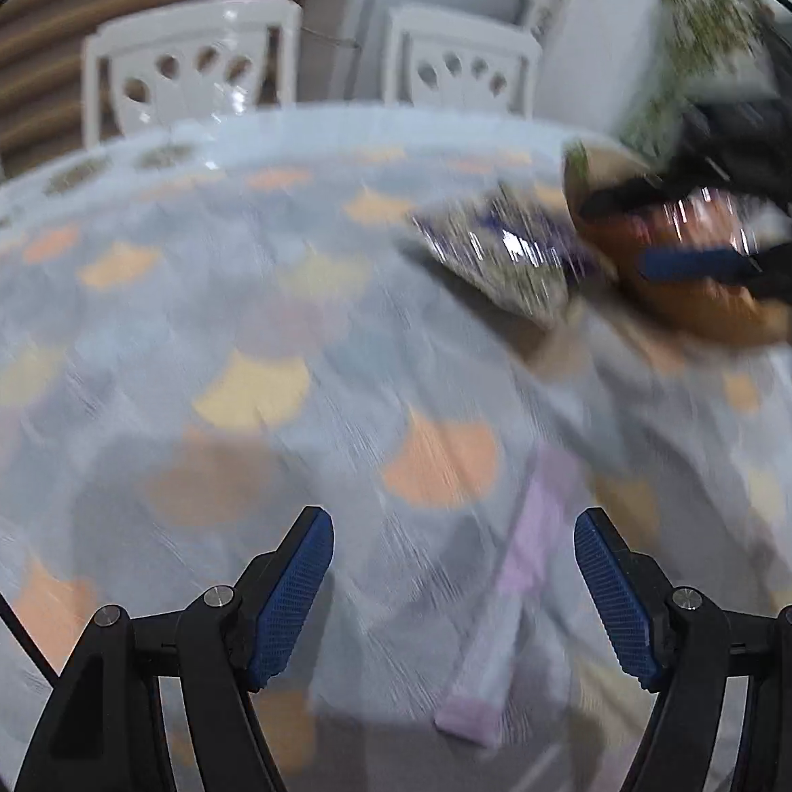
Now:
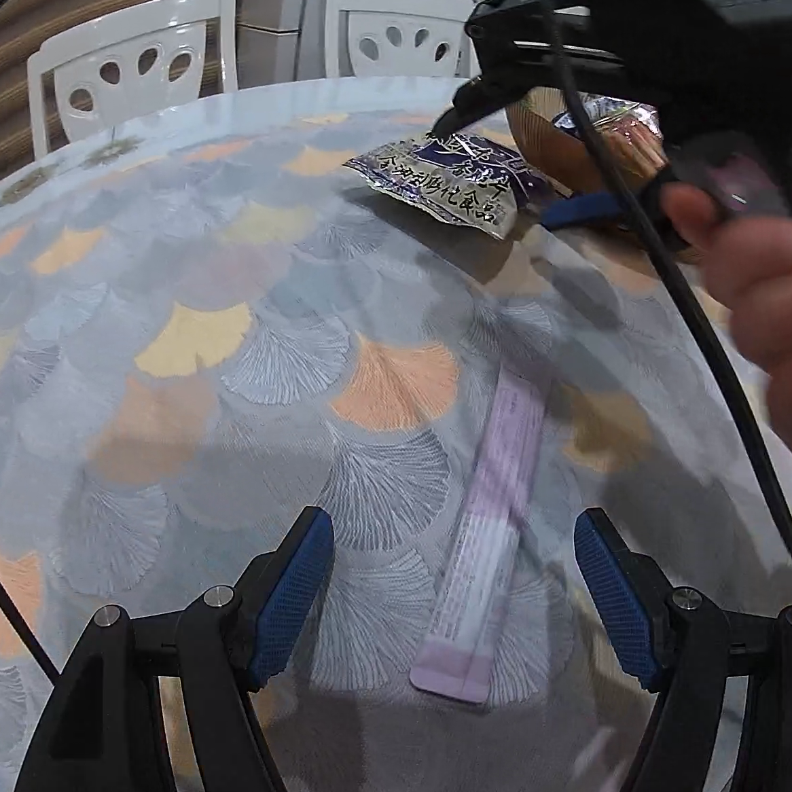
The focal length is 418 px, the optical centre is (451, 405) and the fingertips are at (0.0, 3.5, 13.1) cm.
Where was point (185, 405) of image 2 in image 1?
[242, 457]
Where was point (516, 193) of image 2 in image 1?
[568, 278]
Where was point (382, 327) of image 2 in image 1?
[433, 403]
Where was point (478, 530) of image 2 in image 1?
[504, 602]
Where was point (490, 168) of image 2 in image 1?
[544, 246]
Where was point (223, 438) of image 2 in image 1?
[278, 496]
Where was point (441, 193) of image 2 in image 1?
[497, 268]
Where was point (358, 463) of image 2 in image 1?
[403, 534]
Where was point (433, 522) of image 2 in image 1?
[464, 592]
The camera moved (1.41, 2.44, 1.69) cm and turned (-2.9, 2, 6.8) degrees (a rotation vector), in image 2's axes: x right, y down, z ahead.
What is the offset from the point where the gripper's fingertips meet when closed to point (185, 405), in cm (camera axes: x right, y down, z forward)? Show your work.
Same point in image 1: (242, 457)
Lens distortion: too large to triangulate
Depth: about 13.6 cm
Right of the camera: about -10.1 cm
Down from the camera: about 0.0 cm
Offset = (right, down, depth) - fingertips = (-10.1, 0.0, 13.6) - (0.0, 3.5, 13.1) = (-10.1, -3.5, 0.5) cm
Is that point where the fingertips would close? no
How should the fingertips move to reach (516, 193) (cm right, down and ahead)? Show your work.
Same point in image 1: (568, 278)
Lens distortion: too large to triangulate
Depth: about 21.6 cm
Right of the camera: about 3.8 cm
Down from the camera: about -12.2 cm
Offset = (right, down, depth) - fingertips = (3.8, -12.2, 21.6) - (0.0, 3.5, 13.1) = (3.8, -15.7, 8.5) cm
Is that point where the fingertips would close? no
